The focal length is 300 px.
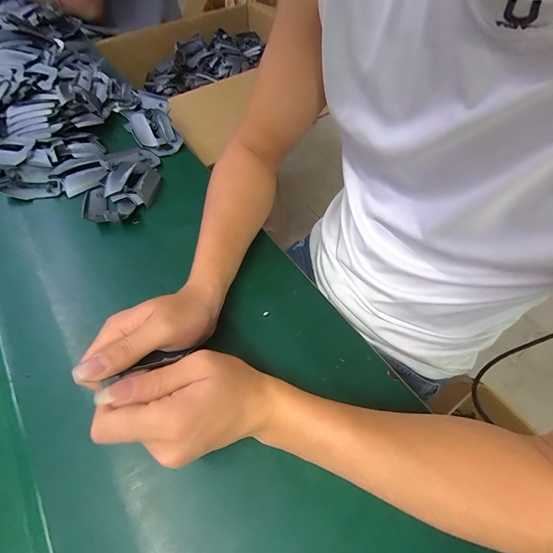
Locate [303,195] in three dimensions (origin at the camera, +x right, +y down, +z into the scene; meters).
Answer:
(0.106, -0.320, 1.162)

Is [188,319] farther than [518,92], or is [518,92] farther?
[188,319]

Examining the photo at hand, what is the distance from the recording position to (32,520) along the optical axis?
0.733ft

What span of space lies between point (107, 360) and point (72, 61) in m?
0.656

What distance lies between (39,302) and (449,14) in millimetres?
418

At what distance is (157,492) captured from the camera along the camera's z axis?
228 mm

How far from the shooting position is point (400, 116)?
226 millimetres

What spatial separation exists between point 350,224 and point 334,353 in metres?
0.170

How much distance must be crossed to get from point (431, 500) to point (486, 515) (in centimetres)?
3.2

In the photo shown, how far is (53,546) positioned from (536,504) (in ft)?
1.076

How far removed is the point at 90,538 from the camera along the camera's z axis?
21.5 cm

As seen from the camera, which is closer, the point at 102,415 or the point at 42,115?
the point at 102,415

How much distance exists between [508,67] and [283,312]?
0.254 metres

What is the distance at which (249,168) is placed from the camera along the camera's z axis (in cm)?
34.3

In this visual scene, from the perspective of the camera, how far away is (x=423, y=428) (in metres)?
0.228

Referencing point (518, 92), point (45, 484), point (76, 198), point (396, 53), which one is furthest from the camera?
point (76, 198)

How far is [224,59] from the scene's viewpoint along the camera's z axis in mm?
801

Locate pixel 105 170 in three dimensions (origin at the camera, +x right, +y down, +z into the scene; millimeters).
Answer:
(-238, -148, 413)

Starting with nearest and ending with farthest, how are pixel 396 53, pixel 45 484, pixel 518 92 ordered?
pixel 518 92 < pixel 396 53 < pixel 45 484

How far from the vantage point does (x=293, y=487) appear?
0.780 feet

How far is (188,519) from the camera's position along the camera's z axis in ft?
0.718

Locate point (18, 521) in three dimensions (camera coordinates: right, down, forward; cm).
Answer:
(-19.5, 18.5, 22.3)

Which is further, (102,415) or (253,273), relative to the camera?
(253,273)
